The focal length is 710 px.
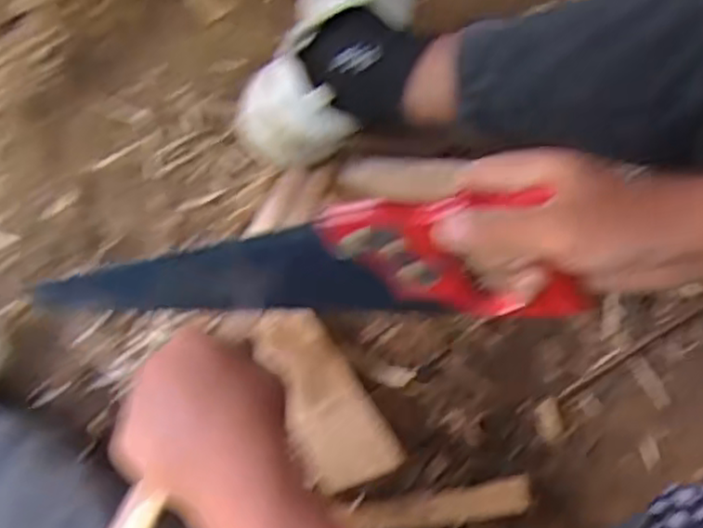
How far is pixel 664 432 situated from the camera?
56.6 cm

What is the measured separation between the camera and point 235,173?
2.320 feet

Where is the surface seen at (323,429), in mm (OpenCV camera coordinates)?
(-21, 127, 545)

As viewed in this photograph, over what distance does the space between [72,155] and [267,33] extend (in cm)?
26.8

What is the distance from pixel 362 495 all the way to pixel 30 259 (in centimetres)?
40.7

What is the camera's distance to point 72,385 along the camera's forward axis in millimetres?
624

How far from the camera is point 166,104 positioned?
0.776 metres

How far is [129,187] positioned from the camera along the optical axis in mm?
725

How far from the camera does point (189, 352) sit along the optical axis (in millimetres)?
423

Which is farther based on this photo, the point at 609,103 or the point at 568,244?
the point at 609,103

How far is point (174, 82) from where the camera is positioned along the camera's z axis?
2.792ft

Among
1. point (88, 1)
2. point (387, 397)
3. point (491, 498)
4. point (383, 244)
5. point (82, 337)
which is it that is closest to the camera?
point (383, 244)

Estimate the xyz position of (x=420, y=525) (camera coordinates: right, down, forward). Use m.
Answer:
(0.050, 0.192, 0.521)

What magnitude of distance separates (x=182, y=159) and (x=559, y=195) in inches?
18.59

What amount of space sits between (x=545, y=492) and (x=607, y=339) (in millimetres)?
145

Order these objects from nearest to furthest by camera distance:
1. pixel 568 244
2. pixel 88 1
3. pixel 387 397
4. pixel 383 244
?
pixel 568 244, pixel 383 244, pixel 387 397, pixel 88 1

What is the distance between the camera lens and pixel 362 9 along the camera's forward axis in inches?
24.97

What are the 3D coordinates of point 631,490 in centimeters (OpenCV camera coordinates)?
(21.4, 17.3, 54.4)

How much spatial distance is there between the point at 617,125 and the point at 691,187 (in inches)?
8.71

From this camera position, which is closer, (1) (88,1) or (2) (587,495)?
(2) (587,495)

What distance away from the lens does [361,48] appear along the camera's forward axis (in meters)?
0.597

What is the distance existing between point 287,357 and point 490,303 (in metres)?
0.197
